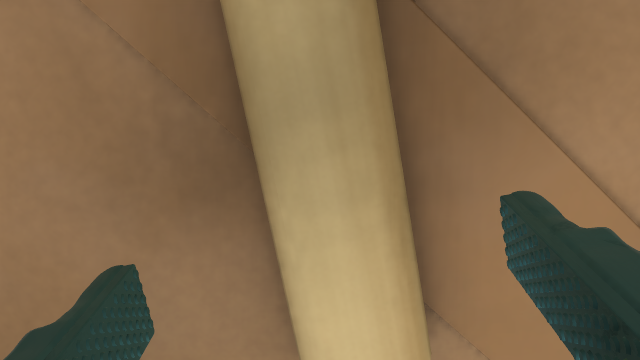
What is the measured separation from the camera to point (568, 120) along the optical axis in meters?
0.228

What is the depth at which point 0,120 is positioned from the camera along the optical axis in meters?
0.227

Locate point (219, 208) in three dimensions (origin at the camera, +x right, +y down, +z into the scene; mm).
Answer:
(-39, 11, 236)

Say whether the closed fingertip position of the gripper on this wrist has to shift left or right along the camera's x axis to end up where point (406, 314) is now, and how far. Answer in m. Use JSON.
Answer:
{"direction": "right", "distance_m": 0.030}

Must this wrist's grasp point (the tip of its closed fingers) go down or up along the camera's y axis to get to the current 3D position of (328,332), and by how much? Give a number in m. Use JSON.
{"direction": "down", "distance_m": 0.028}

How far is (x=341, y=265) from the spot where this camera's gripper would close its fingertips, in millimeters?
24

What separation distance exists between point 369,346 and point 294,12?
0.117 metres

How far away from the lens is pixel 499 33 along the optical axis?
220 mm

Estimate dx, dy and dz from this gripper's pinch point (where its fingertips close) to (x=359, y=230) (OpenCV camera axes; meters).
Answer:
(0.013, -0.009, 0.020)

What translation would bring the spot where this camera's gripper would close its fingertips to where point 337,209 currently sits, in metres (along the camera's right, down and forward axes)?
(0.005, -0.016, 0.018)

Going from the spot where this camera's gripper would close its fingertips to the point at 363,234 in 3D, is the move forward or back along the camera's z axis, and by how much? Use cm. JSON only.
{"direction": "forward", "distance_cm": 2.0}

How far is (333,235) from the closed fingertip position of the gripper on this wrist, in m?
0.022

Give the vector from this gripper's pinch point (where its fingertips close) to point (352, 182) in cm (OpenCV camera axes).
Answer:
(1.0, -2.5, 1.6)

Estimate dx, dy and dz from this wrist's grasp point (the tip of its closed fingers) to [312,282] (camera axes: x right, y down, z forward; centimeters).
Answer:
(-0.3, 0.9, 2.5)

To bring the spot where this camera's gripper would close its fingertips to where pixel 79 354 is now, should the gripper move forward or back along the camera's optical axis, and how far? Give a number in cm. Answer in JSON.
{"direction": "back", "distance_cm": 4.2}

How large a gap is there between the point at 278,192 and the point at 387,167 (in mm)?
37

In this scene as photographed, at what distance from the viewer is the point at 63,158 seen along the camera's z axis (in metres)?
0.231

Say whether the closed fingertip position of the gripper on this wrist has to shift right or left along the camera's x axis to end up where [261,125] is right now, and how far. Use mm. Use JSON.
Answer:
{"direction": "left", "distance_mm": 19}

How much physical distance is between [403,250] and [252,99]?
0.239 feet

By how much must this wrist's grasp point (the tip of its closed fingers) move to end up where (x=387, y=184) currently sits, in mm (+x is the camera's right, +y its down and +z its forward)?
(22, -25, 18)
